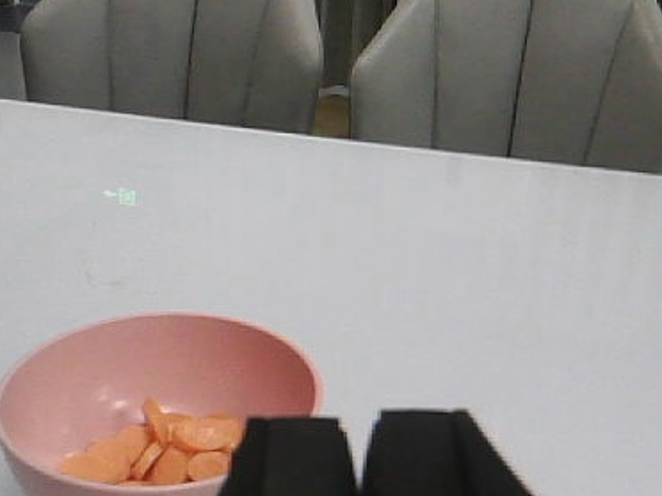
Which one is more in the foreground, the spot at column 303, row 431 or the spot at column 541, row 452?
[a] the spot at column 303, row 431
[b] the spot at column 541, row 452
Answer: [a] the spot at column 303, row 431
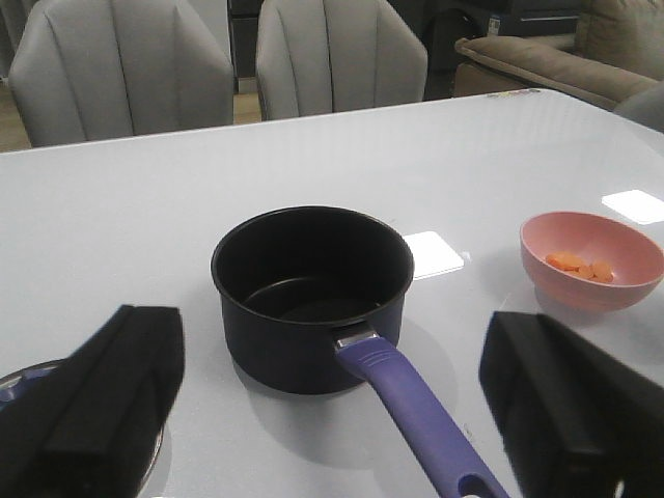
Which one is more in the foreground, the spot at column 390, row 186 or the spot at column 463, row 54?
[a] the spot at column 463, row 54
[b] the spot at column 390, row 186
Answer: [b] the spot at column 390, row 186
